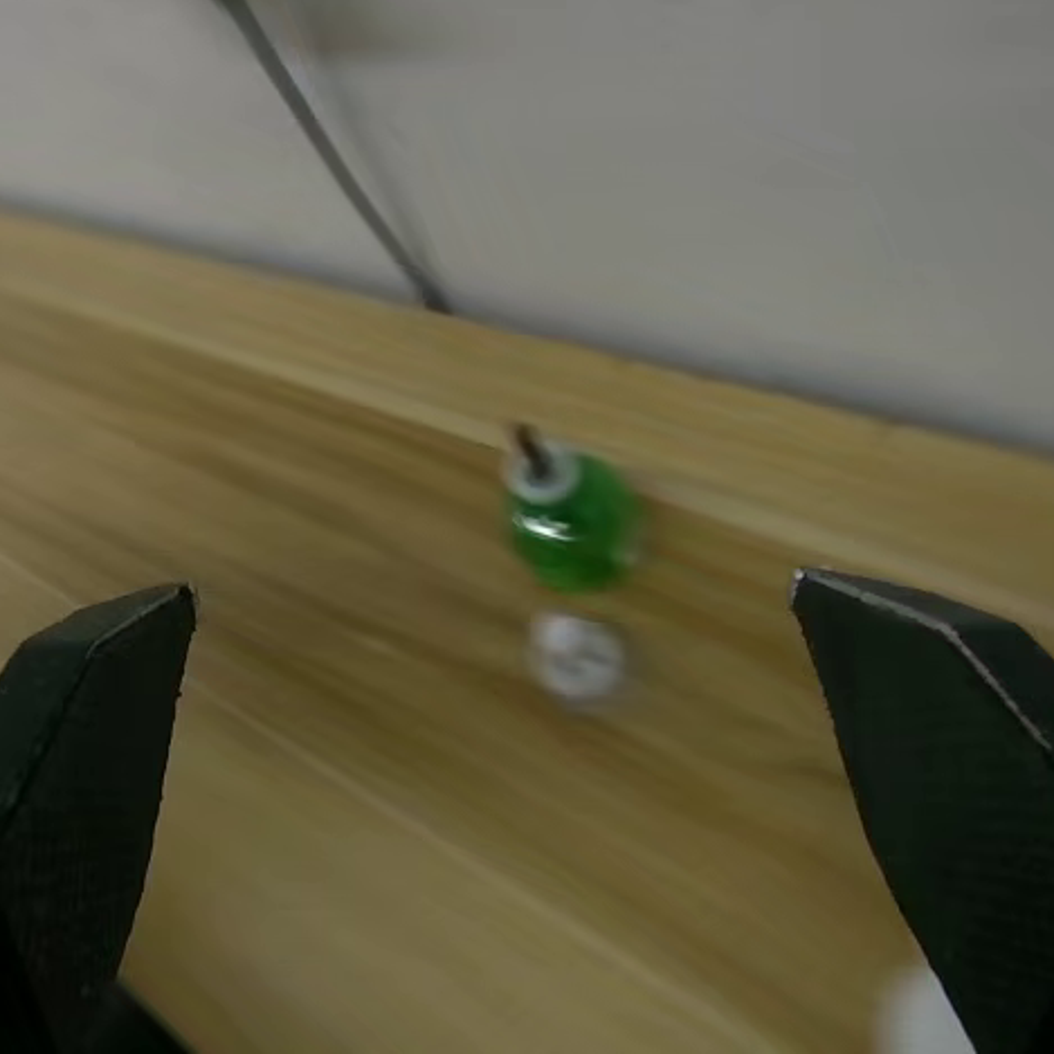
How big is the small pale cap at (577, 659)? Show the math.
True size ~ 3.2 cm
Edges: (532, 654), (628, 665)
Size in pixels = sqrt((628 - 532)**2 + (665 - 654)**2) = 97 px
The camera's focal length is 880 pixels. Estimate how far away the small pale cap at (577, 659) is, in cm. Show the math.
Depth = focal length * true size / size in pixels = 880 * 3.2 / 97 = 29.0 cm
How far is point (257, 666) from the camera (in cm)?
34.3
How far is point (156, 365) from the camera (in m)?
0.46
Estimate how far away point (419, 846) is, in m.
0.28
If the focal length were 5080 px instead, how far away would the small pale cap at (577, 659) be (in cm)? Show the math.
Depth = focal length * true size / size in pixels = 5080 * 3.2 / 97 = 167.6 cm
